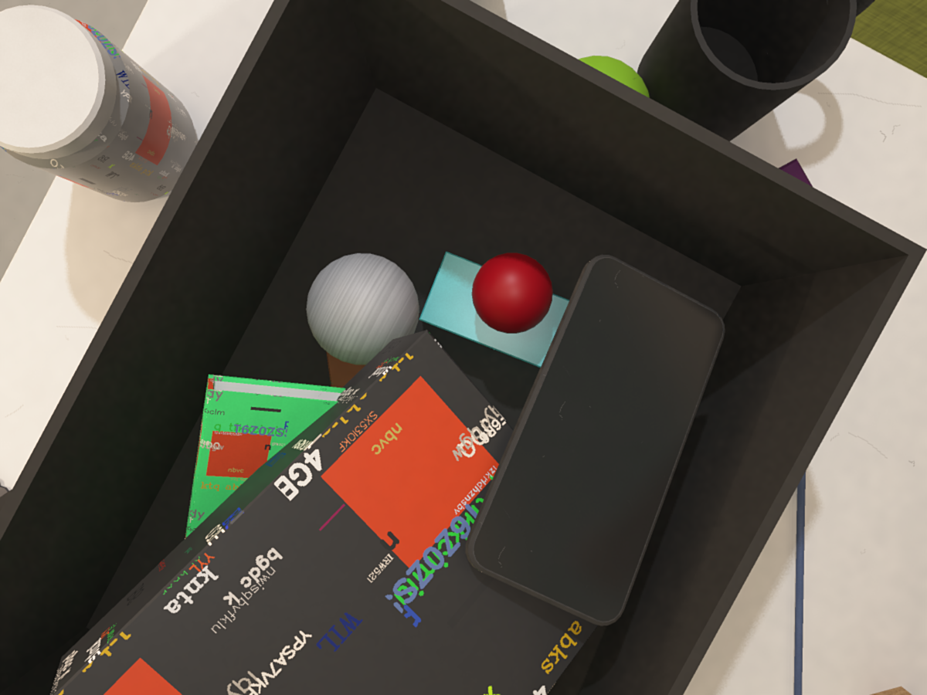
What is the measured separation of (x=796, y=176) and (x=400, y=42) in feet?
0.760

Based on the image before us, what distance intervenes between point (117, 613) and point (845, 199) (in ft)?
1.446

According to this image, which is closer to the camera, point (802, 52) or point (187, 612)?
point (187, 612)

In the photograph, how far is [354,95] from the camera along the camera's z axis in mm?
411

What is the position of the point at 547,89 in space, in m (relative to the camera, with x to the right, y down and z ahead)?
(0.035, -0.107, 0.306)

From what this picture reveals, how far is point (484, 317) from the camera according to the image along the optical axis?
1.259 ft

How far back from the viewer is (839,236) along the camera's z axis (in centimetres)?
29.5

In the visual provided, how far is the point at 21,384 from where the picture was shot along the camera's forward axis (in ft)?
1.470

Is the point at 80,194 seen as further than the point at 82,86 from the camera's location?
Yes

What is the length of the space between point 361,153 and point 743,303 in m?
0.241

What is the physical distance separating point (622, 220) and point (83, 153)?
0.291m

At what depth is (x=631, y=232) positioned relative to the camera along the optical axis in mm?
444

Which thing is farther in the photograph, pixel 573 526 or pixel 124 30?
pixel 124 30

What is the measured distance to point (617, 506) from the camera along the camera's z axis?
30.4cm

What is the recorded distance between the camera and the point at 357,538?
10.97 inches

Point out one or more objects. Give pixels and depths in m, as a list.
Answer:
- ball (512, 293): 0.370 m

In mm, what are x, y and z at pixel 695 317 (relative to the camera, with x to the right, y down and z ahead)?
(103, -13, 327)

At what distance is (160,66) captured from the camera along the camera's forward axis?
0.446 meters
